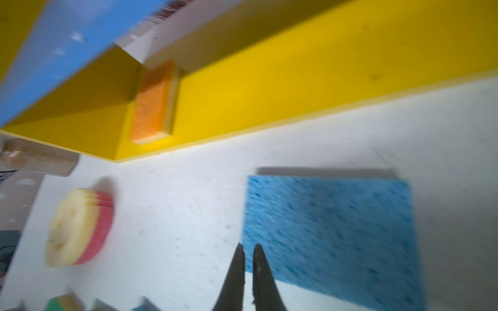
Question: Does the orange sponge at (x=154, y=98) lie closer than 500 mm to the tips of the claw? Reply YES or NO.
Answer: YES

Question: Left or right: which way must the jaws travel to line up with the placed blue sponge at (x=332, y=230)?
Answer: right

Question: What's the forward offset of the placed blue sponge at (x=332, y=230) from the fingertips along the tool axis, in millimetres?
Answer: 27

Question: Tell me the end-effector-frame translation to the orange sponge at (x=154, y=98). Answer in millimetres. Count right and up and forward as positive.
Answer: [-131, 40, 196]

